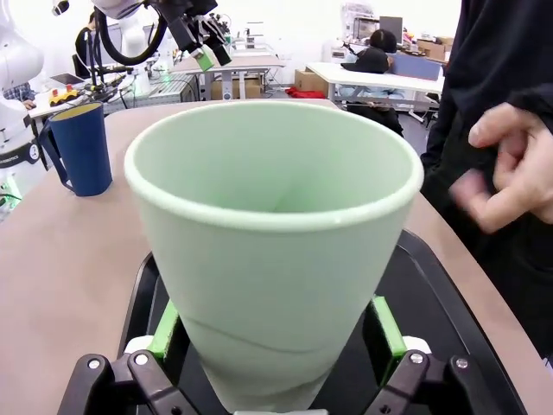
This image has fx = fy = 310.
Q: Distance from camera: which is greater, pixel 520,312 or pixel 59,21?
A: Pixel 59,21.
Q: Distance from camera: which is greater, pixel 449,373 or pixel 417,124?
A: Pixel 417,124.
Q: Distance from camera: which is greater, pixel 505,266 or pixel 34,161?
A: Pixel 34,161.
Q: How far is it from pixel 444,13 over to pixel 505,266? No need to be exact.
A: 4969 mm.
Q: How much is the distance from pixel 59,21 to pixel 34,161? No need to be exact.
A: 3818 mm.
